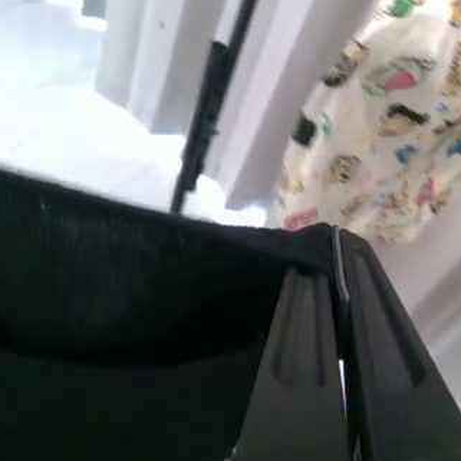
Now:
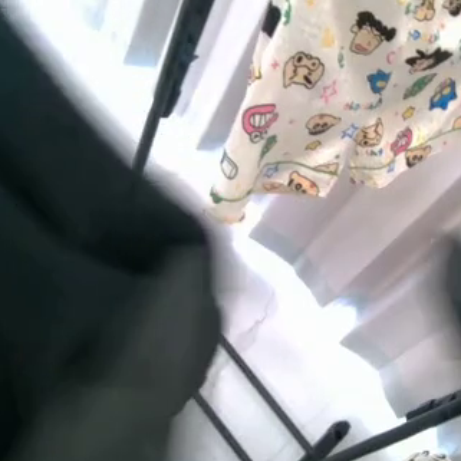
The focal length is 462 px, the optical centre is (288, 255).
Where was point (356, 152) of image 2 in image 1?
[385, 215]
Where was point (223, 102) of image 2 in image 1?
[247, 162]
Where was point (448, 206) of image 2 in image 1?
out of view
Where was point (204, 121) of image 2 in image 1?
[231, 182]
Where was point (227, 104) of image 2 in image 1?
[252, 164]
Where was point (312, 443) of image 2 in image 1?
out of view
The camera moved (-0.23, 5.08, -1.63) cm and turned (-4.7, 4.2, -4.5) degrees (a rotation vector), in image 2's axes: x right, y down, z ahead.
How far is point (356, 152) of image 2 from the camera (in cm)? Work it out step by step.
Same point in image 1: (385, 215)
Lens distortion: small
Corrected for the turn = (385, 215) rotated by (4.7, -4.2, 4.5) degrees = (355, 184)
Disparity in y = 184 - 152 = 32 px
Pixels from centre = 184 - 255 = -71 px
Depth = (focal length · move down - pixels from centre · move ahead) / disparity = (462 · 5.08 - (-71) · (-1.63)) / 32 = (2346.96 - 115.73) / 32 = 2231.23 / 32 = 69.7 cm
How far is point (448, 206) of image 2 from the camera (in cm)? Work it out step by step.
Same point in image 1: out of view, so can't triangulate
Depth by eye ≈ 111.4 cm
